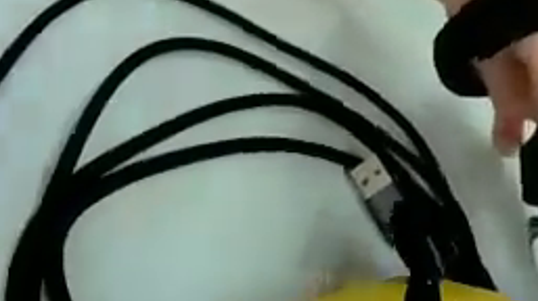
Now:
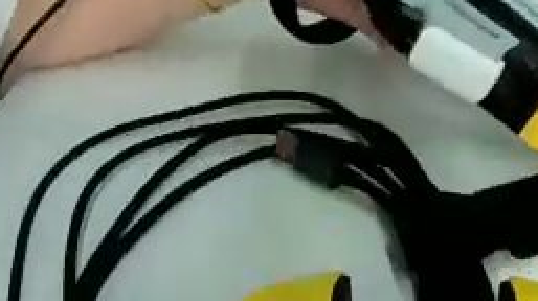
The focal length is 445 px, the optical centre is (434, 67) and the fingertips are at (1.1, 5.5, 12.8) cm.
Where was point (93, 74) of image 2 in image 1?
out of view
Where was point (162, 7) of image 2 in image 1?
out of view
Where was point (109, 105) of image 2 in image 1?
out of view
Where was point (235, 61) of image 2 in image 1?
[332, 19]
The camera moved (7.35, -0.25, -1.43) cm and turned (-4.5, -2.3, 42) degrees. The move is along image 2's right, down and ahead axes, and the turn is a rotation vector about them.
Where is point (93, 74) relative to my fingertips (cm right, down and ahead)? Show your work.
In image 1: out of view, so can't triangulate
Estimated depth ≈ 22.9 cm
Right of the camera ≈ -22.4 cm
Down from the camera ≈ 0.5 cm
From the fingertips = (right, down, depth) - fingertips = (-22.4, 0.5, 22.9) - (1.1, 5.5, 12.8) = (-23.5, -5.0, 10.1) cm
Between the fingers? no
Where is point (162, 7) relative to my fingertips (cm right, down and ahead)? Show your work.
In image 1: out of view, so can't triangulate
Estimated depth ≈ 23.5 cm
Right of the camera ≈ -16.7 cm
Down from the camera ≈ -3.7 cm
From the fingertips = (right, down, depth) - fingertips = (-16.7, -3.7, 23.5) - (1.1, 5.5, 12.8) = (-17.8, -9.2, 10.7) cm
Between the fingers? no
